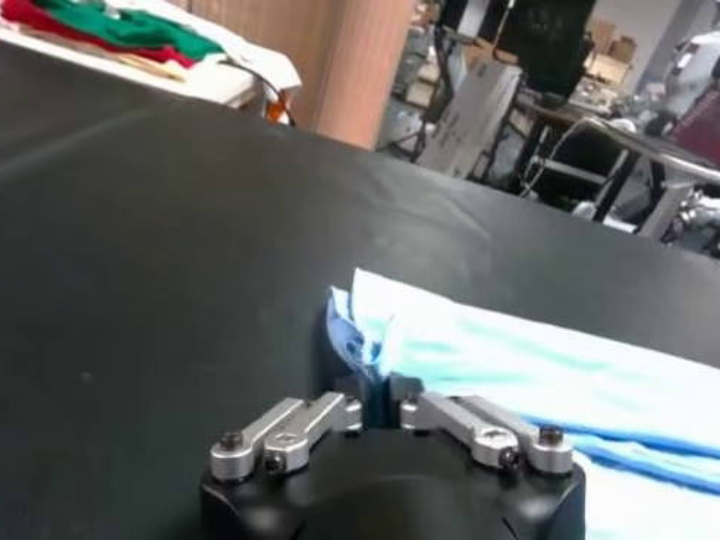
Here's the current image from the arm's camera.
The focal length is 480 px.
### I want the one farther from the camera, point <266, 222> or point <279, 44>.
Point <279, 44>.

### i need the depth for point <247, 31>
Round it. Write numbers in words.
One hundred sixty-one centimetres.

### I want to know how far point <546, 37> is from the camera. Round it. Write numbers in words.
One hundred ninety-six centimetres.

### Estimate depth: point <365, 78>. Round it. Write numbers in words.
One hundred fifty centimetres.

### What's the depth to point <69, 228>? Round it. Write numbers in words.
Twenty-eight centimetres.

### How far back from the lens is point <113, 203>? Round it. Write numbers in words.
Thirty-one centimetres.

